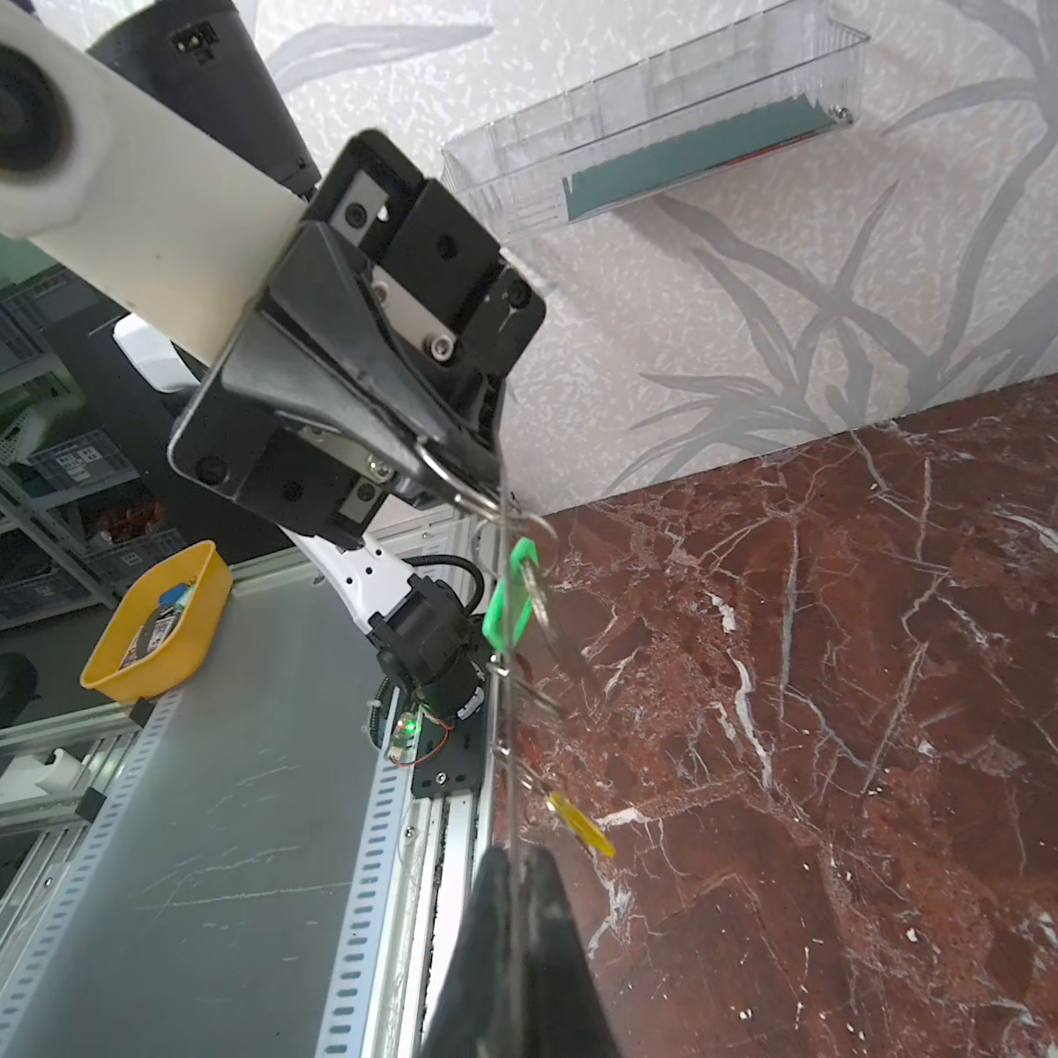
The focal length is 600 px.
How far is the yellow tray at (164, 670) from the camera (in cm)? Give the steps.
Physical size ≈ 25.6 cm
Opposite edges: (120, 702), (213, 543)
Size in pixels = √((213 − 120)² + (702 − 543)²) = 184 px
Distance = focal length × physical size ÷ size in pixels = 600 × 25.6 ÷ 184 = 83.5 cm
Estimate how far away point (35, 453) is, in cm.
237.7
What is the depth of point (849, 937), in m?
0.38
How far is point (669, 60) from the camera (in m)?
0.55
